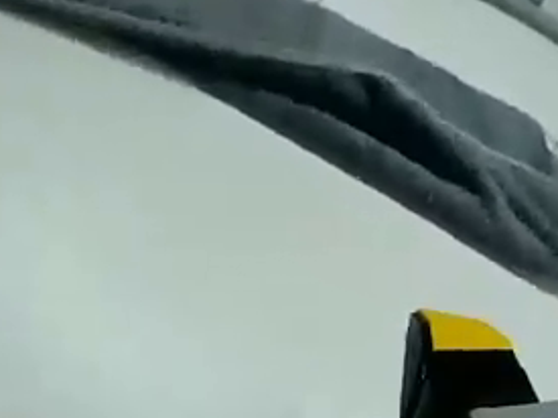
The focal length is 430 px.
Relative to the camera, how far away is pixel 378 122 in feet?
0.932

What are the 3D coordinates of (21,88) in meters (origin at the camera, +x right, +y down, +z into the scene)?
(-0.161, -0.073, 0.227)

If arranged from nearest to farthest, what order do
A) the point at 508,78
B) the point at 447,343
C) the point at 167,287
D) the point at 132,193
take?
the point at 447,343, the point at 167,287, the point at 132,193, the point at 508,78

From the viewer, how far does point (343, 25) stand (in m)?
0.424

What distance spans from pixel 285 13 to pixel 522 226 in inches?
11.89

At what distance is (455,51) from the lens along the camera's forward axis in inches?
20.10

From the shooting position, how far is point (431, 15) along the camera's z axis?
61.4 cm

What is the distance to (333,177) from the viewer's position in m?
0.258

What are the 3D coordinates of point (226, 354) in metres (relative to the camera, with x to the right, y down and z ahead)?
(-0.018, 0.058, 0.164)

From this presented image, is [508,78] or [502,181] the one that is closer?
[502,181]

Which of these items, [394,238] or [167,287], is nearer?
[167,287]

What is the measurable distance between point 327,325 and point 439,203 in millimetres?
118

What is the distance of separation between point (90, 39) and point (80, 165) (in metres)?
0.144

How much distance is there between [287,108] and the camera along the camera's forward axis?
0.922 ft

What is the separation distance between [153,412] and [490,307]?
0.183 m

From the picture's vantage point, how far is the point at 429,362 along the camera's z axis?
0.310ft

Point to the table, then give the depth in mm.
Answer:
[161, 242], 189 mm

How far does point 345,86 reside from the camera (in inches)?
11.09
